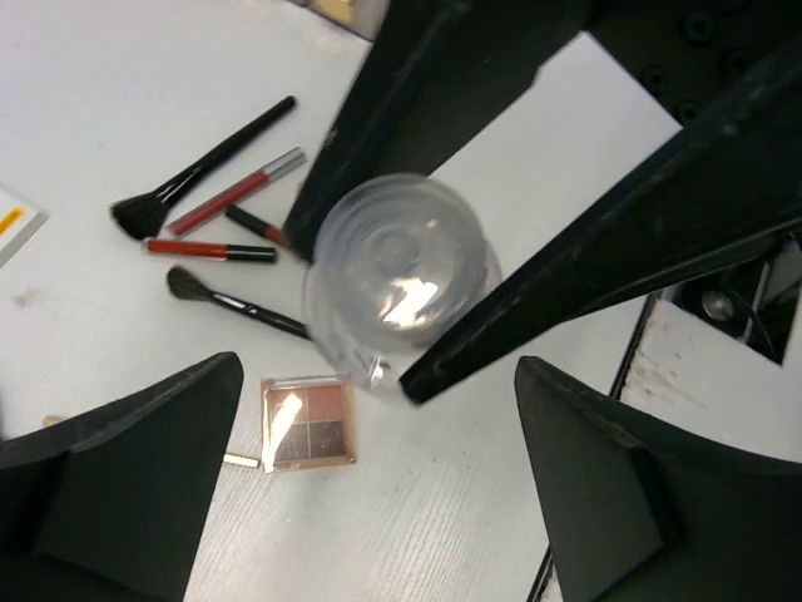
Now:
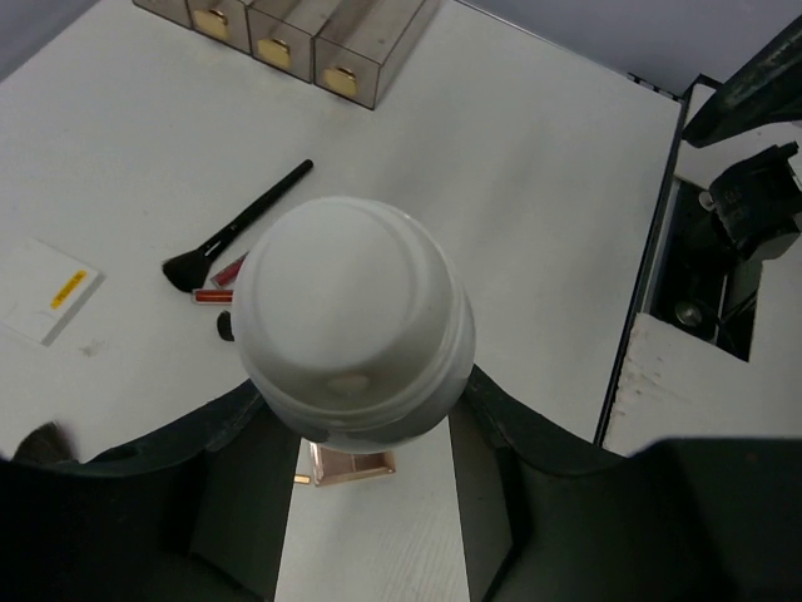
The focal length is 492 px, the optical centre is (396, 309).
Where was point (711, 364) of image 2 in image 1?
[737, 365]
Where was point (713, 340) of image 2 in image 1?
[743, 337]
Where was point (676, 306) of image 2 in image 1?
[703, 296]
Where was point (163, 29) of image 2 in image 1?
out of view
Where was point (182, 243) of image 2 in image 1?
[137, 184]
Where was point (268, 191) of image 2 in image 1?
[241, 129]
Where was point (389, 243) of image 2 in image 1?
moved
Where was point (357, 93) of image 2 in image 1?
[354, 21]
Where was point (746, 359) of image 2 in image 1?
[779, 362]
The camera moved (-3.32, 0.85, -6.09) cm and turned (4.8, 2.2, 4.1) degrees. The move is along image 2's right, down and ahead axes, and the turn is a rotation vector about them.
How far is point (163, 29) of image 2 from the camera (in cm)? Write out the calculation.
Same point in image 1: out of view, so can't triangulate
Depth ~ 56.7 cm
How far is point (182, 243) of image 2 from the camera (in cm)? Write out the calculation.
Same point in image 1: (137, 184)
Lens distortion: small
With the camera's turn undone = (137, 184) rotated by (-4.8, -2.2, -4.1) degrees = (110, 244)
Shift in x = 110 - 182 = -72 px
Pixels from centre = 110 - 396 = -286 px
Depth = (focal length * move right - pixels from centre * move ahead) / shift = (492 * (-3.32) - (-286) * (-6.09)) / (-72) = (-1633.44 - 1741.74) / (-72) = -3375.18 / (-72) = 46.9 cm
